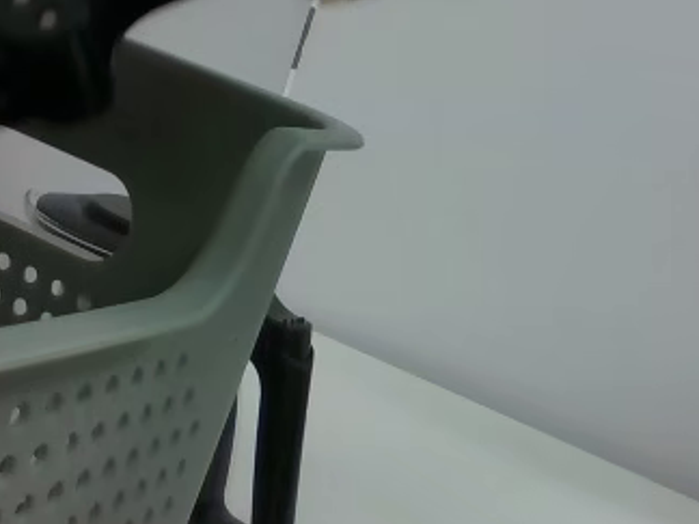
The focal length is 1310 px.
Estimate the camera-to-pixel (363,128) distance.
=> Roughly 88.4cm.
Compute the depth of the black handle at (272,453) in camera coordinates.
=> Close to 46.9cm.
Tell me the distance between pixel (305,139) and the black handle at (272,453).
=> approx 21.1cm
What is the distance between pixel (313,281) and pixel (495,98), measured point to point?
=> Looks like 17.8cm.
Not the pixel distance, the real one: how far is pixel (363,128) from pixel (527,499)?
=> Best guess: 29.2cm.
